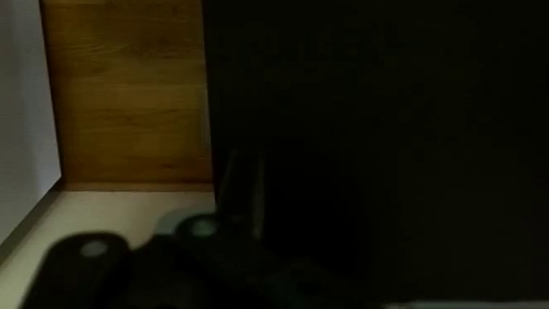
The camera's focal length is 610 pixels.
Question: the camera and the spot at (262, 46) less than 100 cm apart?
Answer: Yes.

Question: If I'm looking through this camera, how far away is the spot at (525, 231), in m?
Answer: Looks like 0.862 m.

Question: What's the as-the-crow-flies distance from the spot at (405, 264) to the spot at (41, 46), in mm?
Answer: About 833 mm, straight-line.

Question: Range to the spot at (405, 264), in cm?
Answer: Roughly 90.2 cm from the viewpoint.

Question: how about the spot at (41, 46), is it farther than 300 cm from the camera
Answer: No.

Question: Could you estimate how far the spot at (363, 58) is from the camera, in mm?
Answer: The camera is 756 mm from the spot at (363, 58).

